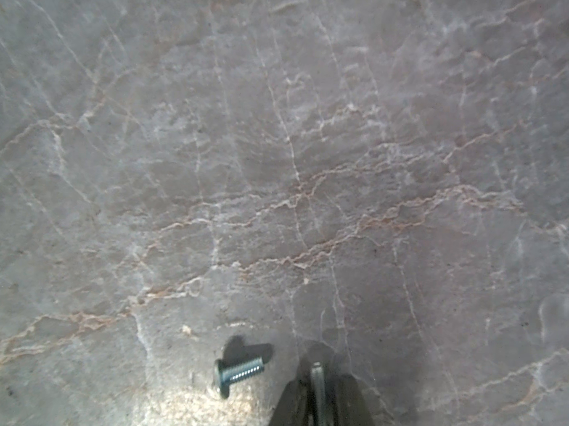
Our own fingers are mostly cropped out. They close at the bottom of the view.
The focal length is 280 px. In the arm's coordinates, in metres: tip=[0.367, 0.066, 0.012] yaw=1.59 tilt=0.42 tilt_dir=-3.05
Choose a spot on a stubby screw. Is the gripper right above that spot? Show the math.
Stubby screw: at (228, 375)
Going straight down, the gripper lands at: (323, 394)
Gap right in the picture ≈ -0.033 m
Gap up in the picture ≈ 0.007 m
Picture right, in the arm's axes = (cos(yaw), sin(yaw)) = (cos(1.59), sin(1.59)) = (-0.019, 1.000)
Picture up, in the arm's axes = (-sin(yaw), cos(yaw)) = (-1.000, -0.019)
Move = gap right * picture right + gap up * picture up = -0.033 * (-0.019, 1.000) + 0.007 * (-1.000, -0.019) = (-0.006, -0.033) m
New position = tip + move = (0.367, 0.066) + (-0.006, -0.033) = (0.361, 0.033) m
Length of the move = sqrt((-0.006)^2 + (-0.033)^2) = 0.034 m
Lined up (within 0.02 m)? 0.034 >= 0.02, so no
